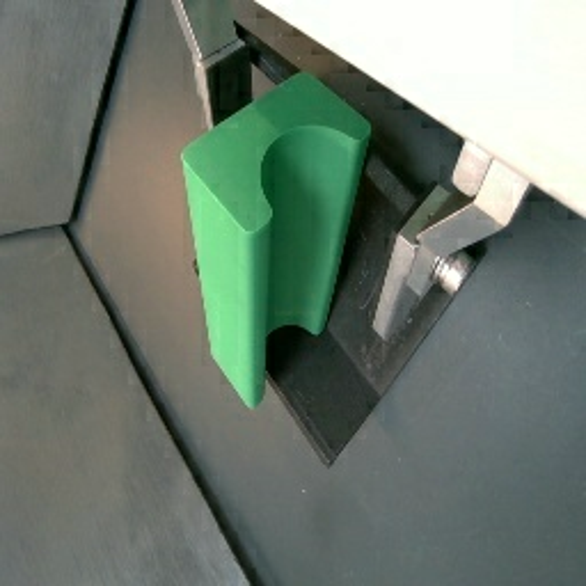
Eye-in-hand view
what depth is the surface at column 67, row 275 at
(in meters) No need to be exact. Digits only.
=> 0.34
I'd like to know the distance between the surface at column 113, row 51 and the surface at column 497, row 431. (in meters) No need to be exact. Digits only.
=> 0.34
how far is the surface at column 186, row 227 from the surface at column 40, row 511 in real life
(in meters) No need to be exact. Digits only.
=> 0.20
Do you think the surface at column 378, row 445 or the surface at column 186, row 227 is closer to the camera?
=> surface at column 378, row 445
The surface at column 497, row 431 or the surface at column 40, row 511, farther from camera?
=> surface at column 40, row 511
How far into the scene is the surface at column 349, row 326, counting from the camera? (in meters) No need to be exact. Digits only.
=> 0.20
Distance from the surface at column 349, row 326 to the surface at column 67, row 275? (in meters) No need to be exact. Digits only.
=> 0.28
